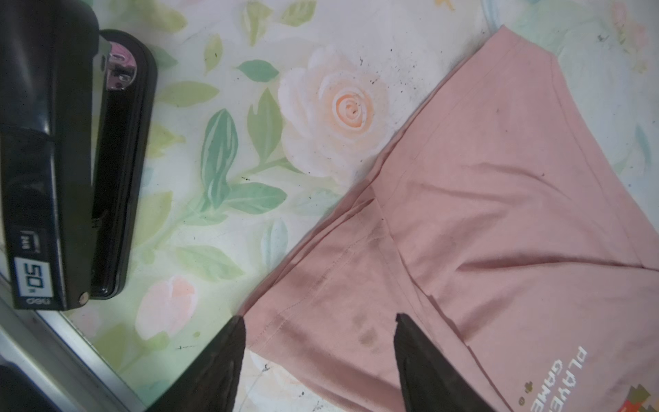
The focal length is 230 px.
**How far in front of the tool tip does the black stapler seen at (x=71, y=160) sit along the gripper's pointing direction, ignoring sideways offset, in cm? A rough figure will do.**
5

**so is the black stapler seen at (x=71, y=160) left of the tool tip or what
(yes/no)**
Yes.

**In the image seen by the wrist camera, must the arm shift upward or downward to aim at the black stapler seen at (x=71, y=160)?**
up

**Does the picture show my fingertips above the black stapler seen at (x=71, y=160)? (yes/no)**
No.

